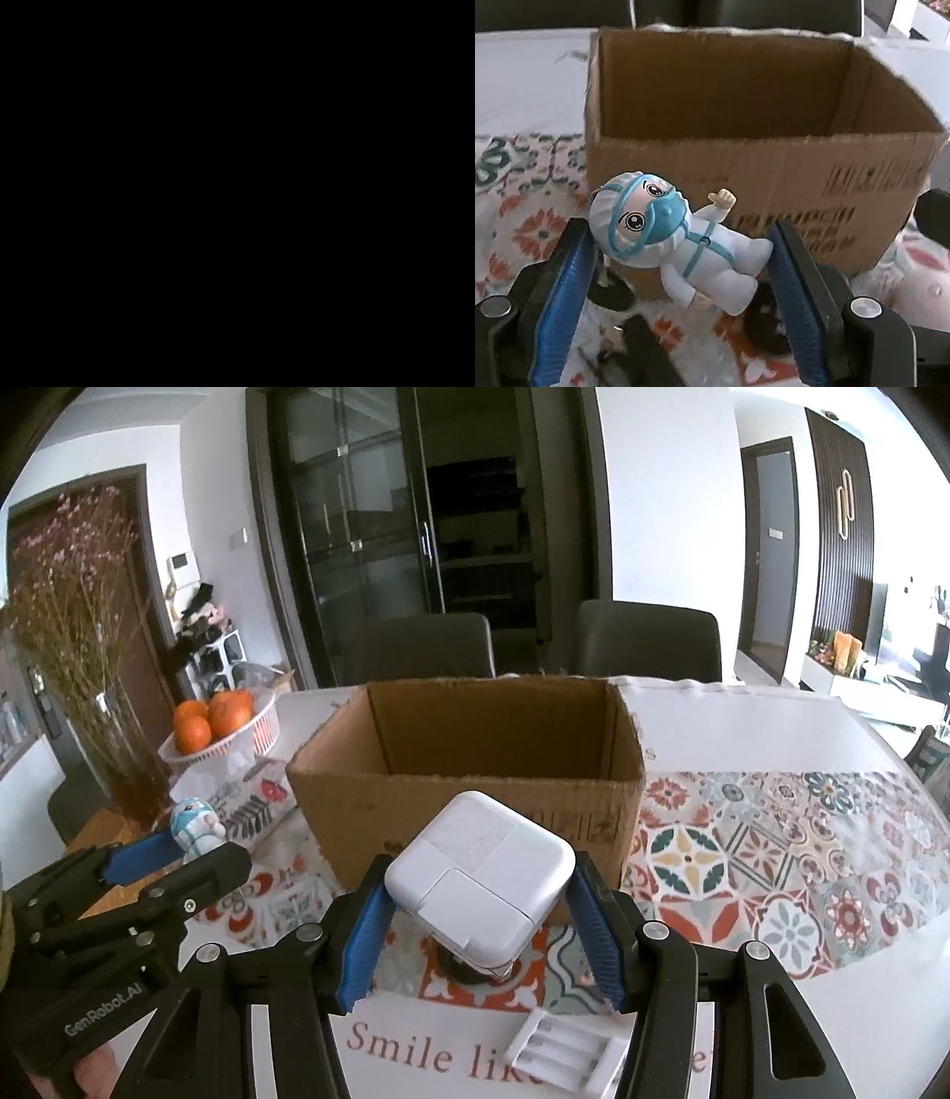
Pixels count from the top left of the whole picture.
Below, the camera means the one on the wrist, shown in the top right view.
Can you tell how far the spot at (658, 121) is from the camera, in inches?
14.2 inches
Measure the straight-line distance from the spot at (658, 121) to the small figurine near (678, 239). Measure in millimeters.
267 millimeters
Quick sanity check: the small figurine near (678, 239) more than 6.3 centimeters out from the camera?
yes
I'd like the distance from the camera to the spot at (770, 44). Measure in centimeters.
32.7 centimeters
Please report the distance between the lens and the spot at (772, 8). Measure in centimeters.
85.4 centimeters
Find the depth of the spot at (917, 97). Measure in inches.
11.0 inches
